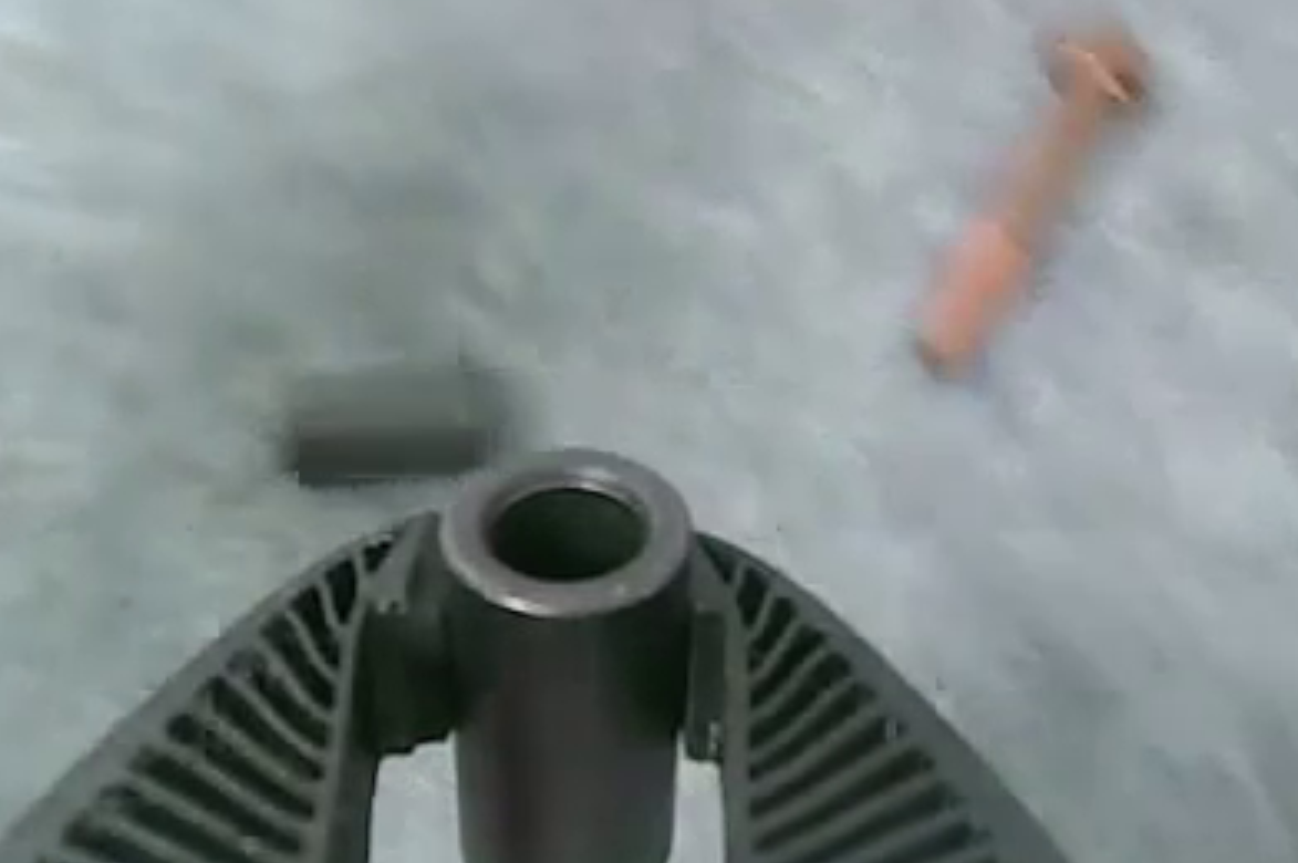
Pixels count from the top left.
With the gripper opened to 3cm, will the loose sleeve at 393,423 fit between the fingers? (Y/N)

Y

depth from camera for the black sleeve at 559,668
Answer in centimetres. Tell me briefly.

I'd estimate 11.5cm.

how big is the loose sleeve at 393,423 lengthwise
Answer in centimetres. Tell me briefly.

It's about 4.1cm long.

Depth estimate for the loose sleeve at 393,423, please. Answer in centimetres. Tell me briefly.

Close to 24.7cm.

